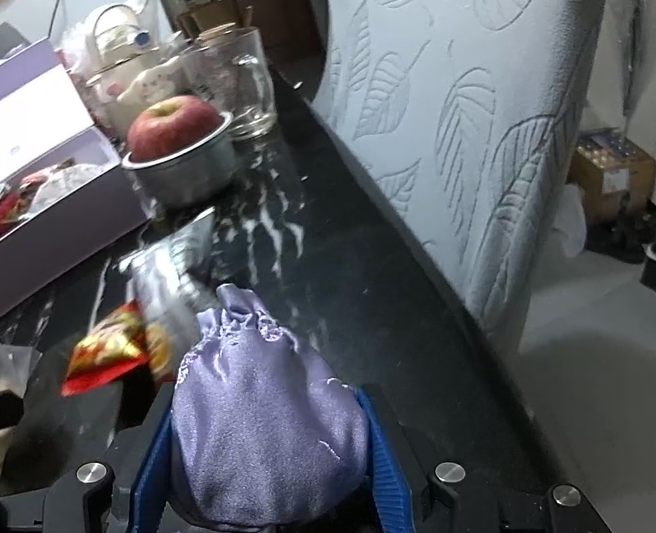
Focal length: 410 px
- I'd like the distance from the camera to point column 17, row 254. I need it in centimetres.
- 26.1 centimetres from the camera.
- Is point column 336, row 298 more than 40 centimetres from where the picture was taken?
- no
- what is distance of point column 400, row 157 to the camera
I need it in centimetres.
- 43.5 centimetres from the camera.
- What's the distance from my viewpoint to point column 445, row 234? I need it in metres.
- I'd estimate 0.378 metres.
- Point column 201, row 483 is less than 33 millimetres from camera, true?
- no
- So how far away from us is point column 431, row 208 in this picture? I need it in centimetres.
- 39.4 centimetres or so.
